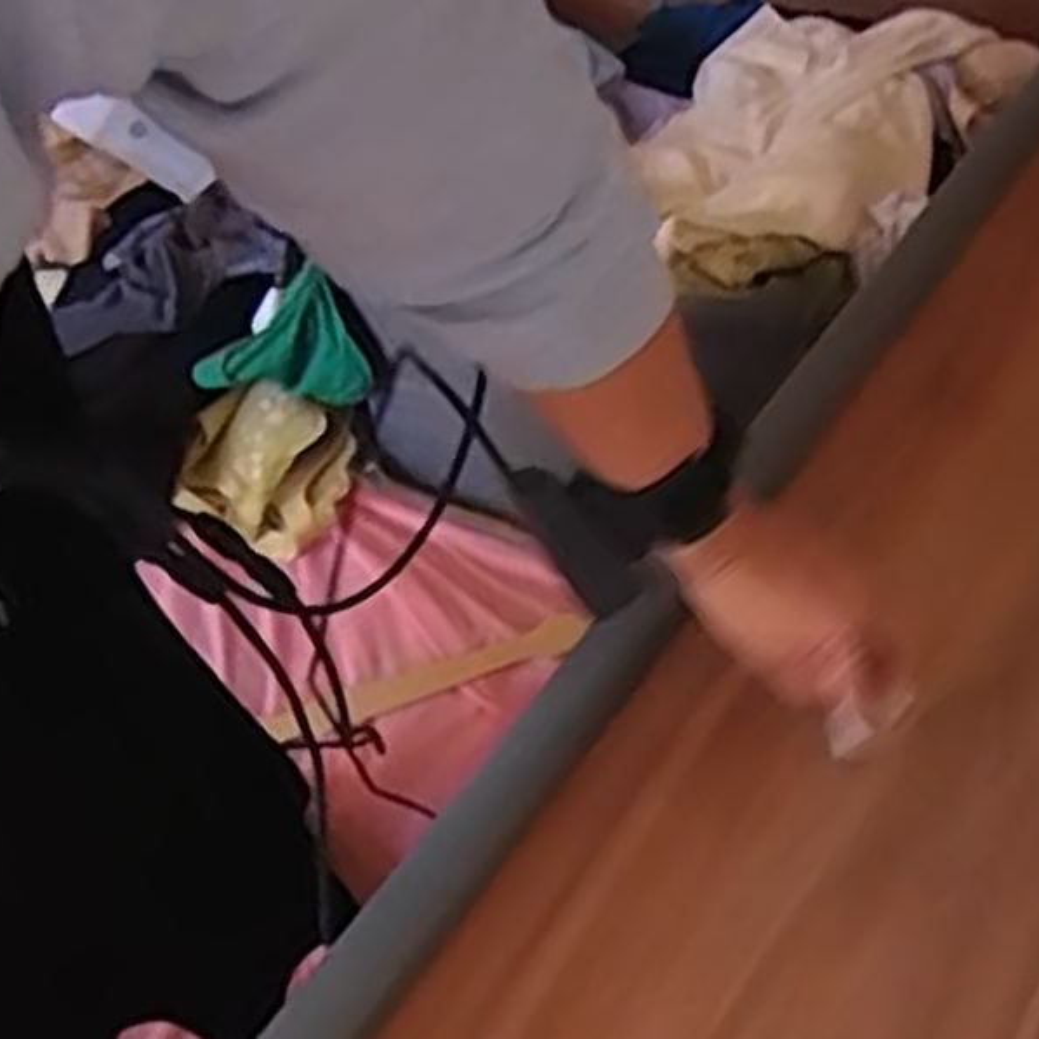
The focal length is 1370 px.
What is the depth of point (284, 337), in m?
1.214
